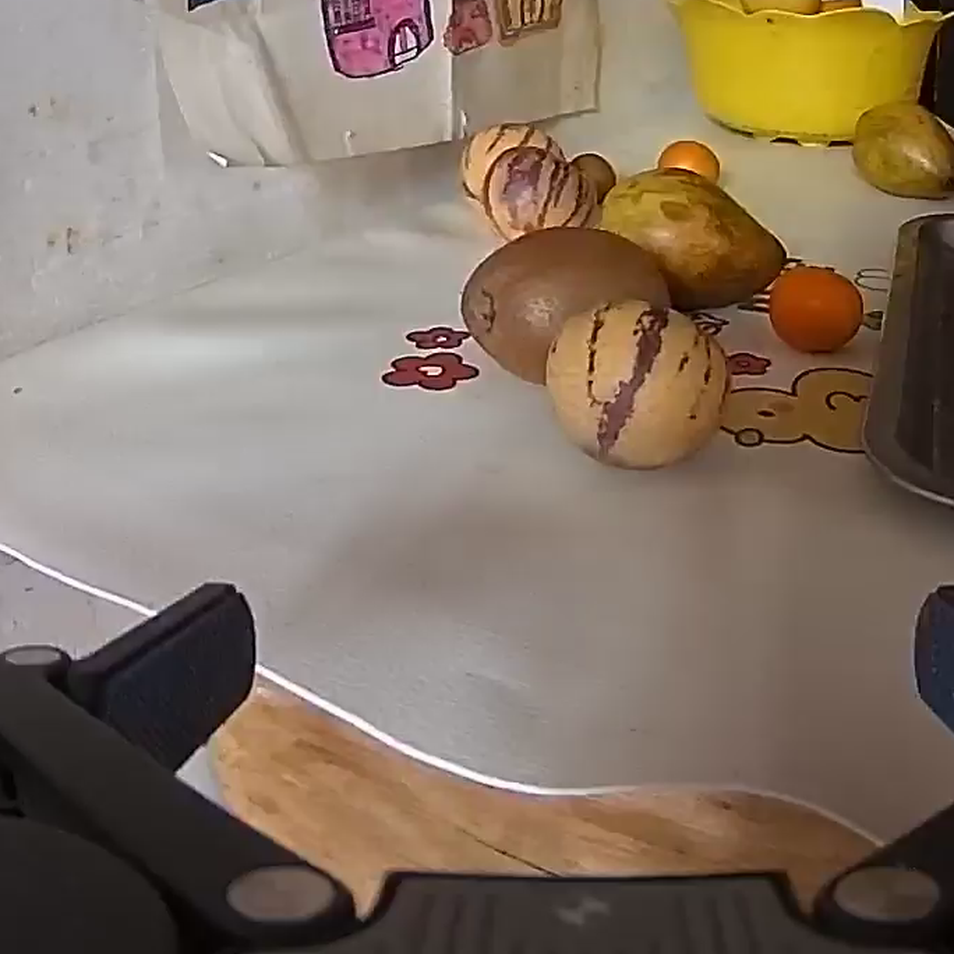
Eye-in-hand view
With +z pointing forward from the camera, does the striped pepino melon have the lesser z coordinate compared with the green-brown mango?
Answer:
yes
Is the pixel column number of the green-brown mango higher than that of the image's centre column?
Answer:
yes
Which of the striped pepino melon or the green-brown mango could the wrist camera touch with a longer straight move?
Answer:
the green-brown mango
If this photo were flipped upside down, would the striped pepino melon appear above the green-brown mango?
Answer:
yes
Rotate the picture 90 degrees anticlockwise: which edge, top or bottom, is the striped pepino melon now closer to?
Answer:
top
